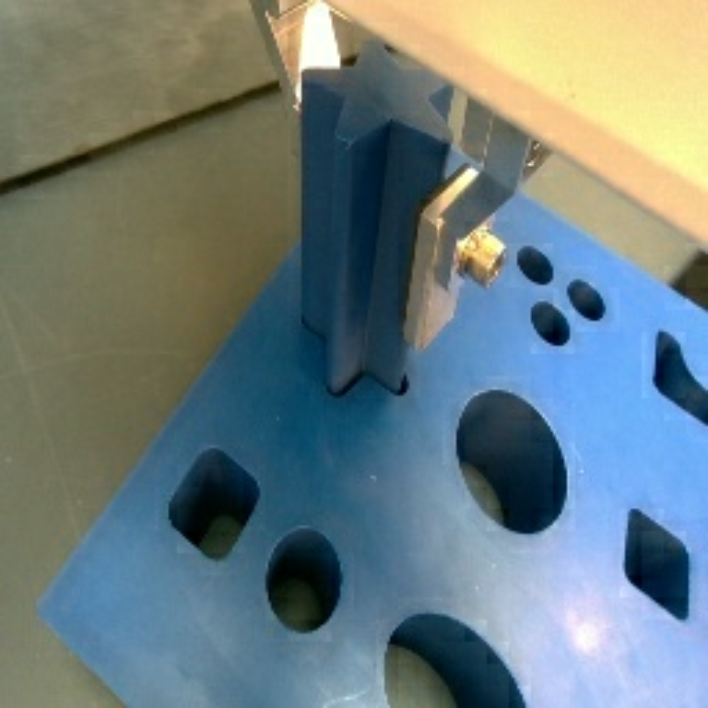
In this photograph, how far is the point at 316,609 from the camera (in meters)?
0.157

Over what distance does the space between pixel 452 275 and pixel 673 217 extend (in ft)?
0.180

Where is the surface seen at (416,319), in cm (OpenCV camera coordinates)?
(2.1, -0.8, 12.7)

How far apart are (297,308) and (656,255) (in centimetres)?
28.4

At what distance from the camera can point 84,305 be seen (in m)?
0.207

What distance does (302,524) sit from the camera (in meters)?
0.132

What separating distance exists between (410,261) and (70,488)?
149mm

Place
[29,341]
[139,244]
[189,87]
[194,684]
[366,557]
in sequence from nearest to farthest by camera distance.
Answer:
1. [194,684]
2. [366,557]
3. [29,341]
4. [139,244]
5. [189,87]

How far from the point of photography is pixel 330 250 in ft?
0.408

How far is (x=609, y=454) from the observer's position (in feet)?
0.536

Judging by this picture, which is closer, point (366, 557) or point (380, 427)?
point (366, 557)

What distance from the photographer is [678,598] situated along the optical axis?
0.487 feet

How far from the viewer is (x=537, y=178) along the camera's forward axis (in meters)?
0.323

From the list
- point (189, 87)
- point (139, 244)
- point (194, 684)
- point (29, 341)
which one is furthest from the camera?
point (189, 87)

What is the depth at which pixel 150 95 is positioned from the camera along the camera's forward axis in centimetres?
25.9

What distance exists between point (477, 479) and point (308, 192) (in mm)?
125

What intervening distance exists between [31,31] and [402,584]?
0.888ft

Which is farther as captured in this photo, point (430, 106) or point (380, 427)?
point (380, 427)

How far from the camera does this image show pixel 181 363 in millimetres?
204

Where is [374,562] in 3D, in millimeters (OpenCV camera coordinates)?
(9, 47, 131)

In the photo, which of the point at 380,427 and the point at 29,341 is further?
the point at 29,341

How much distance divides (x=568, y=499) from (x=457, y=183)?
9.7 centimetres

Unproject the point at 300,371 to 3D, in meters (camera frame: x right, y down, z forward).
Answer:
(-0.016, 0.004, 0.157)
